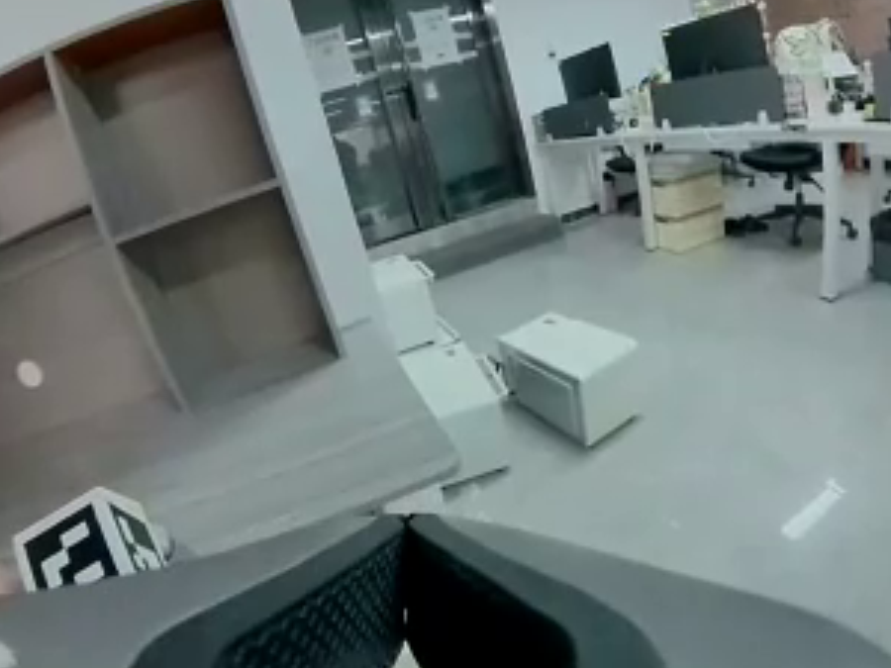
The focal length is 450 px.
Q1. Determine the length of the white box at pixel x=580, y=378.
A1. I'd say 0.491 m.

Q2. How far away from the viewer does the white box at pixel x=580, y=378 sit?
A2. The camera is 1.212 m from the white box at pixel x=580, y=378.

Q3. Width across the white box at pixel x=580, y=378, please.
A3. I'd say 0.351 m.

